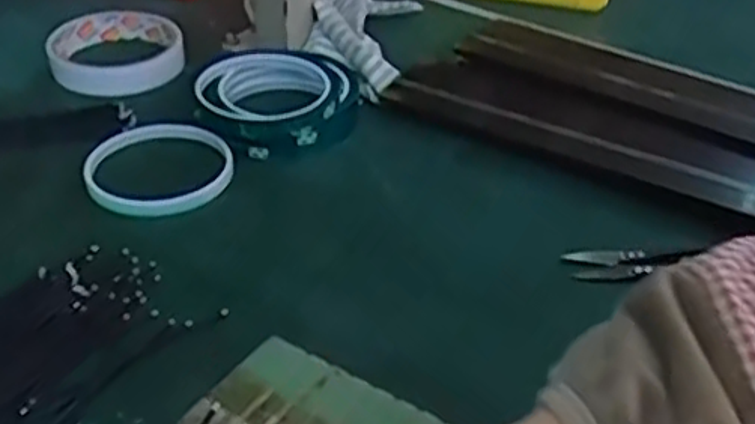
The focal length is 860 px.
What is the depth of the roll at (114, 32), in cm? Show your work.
Endpoints: (45, 53), (184, 53)
Physical size ≈ 9.7 cm
Size in the image = 184 - 45 = 139 px
Depth = focal length × physical size / size in the image = 860 × 9.7 / 139 = 60.0 cm
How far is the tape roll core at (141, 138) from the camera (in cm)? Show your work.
Endpoints: (81, 170), (234, 170)
Physical size ≈ 8.8 cm
Size in the image = 234 - 81 = 153 px
Depth = focal length × physical size / size in the image = 860 × 8.8 / 153 = 49.5 cm
